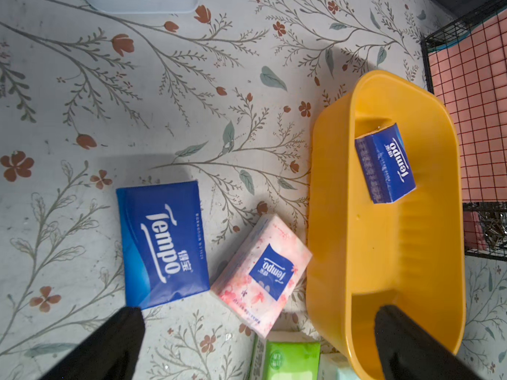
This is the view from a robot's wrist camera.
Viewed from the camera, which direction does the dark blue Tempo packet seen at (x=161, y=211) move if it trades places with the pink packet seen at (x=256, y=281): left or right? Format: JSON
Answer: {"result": "right"}
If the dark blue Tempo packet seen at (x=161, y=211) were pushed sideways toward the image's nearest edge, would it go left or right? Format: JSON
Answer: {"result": "left"}
